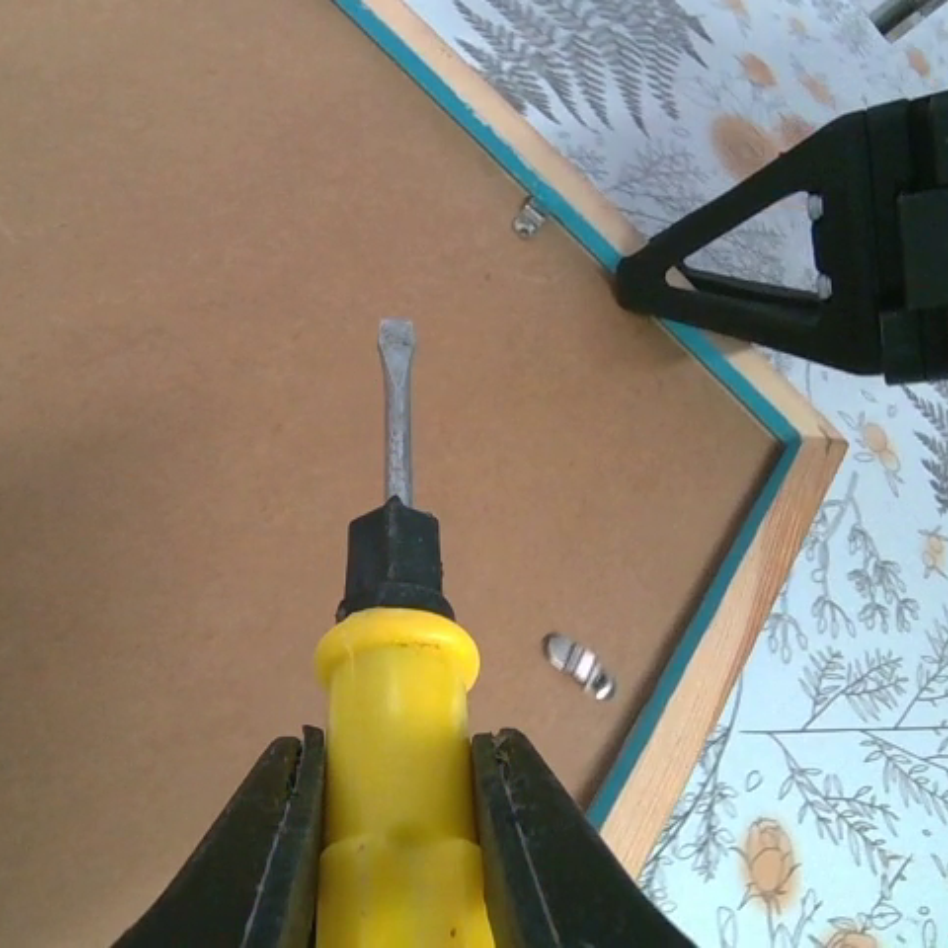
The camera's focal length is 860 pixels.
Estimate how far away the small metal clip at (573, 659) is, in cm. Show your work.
Real size ≈ 2.4 cm
Edges: (544, 636), (613, 689)
Size in the image = √((613 - 544)² + (689 - 636)²) = 87 px
Depth = focal length × real size / size in the image = 860 × 2.4 / 87 = 23.7 cm
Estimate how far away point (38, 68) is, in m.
0.23
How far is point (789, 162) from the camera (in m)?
0.22
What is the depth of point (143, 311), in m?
0.22
